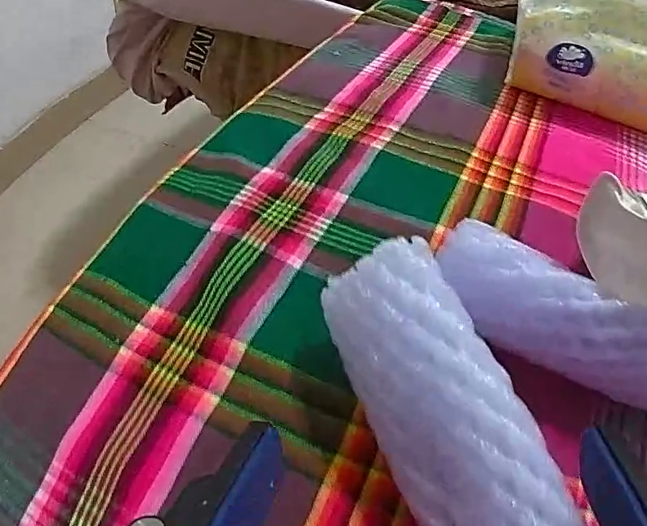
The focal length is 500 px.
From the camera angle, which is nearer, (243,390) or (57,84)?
(243,390)

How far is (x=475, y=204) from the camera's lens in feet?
0.634

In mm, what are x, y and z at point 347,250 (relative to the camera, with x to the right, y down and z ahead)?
(8, -4, 177)

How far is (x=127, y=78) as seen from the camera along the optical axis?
0.589 m

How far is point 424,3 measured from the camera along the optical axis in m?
0.330

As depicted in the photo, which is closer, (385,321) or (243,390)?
(385,321)

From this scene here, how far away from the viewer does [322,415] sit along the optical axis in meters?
0.136

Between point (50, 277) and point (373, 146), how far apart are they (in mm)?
827

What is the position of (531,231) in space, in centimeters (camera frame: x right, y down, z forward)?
(8.0, -1.3, 18.3)

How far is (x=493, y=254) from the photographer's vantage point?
0.445ft

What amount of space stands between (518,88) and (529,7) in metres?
0.048

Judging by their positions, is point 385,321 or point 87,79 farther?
point 87,79

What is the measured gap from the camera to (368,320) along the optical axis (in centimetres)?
12.2

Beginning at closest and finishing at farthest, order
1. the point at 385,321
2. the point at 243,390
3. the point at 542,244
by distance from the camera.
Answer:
the point at 385,321 → the point at 243,390 → the point at 542,244

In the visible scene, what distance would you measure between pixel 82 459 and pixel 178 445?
0.031 metres

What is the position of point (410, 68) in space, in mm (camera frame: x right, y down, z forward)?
(45, -111, 268)

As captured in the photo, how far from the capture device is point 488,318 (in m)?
0.136

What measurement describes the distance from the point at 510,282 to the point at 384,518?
7.3cm

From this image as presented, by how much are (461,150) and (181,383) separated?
0.504 ft

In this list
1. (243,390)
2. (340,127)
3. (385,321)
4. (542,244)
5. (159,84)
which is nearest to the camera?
(385,321)

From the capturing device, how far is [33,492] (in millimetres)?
119

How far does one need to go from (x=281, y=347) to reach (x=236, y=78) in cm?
44.5

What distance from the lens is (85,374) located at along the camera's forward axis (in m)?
0.144
